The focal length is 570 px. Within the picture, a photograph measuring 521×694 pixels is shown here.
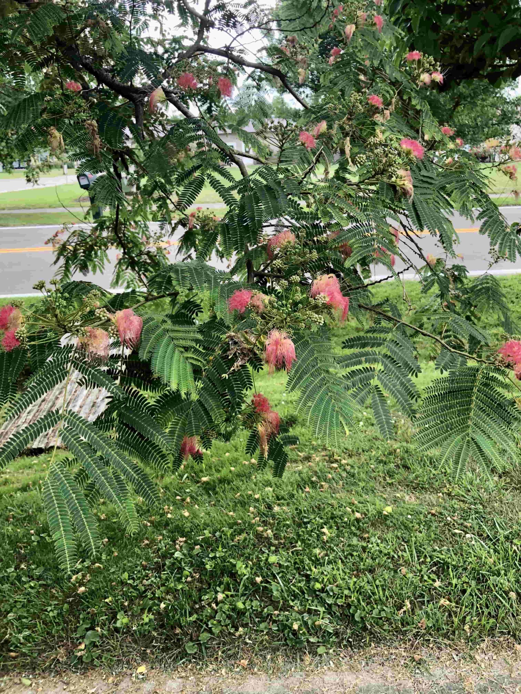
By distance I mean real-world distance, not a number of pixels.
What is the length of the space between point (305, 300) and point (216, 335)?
306 mm

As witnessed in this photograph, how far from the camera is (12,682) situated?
9.07ft

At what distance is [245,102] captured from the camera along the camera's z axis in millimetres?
3121

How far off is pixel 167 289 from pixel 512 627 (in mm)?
2355

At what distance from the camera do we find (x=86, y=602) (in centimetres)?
304

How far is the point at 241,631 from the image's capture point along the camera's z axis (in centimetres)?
285

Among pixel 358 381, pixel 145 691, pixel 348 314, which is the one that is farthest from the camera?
pixel 145 691

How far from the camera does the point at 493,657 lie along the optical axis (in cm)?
272

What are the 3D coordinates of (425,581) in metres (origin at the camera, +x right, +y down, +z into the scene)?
(0.86, 1.23, 3.00)

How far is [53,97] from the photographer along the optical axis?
91.6 inches

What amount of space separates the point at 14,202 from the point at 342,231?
16.4 meters

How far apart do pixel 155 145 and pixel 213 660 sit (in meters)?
2.40

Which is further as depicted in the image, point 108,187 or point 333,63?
point 333,63

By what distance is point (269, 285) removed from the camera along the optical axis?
2.18 metres

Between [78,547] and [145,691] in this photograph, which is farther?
[78,547]

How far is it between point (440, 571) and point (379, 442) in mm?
1336

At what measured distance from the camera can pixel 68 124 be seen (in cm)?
225

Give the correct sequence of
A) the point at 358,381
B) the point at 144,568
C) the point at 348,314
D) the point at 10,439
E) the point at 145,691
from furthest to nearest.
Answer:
the point at 144,568
the point at 145,691
the point at 348,314
the point at 358,381
the point at 10,439

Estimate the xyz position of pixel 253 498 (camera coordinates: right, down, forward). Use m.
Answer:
(-0.05, 0.98, 3.73)

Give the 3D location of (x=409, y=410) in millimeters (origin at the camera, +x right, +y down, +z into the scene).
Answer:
(484, 206, 1869)

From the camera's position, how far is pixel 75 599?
10.1 ft

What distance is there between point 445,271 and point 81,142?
172cm

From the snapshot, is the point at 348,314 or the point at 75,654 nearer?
the point at 348,314
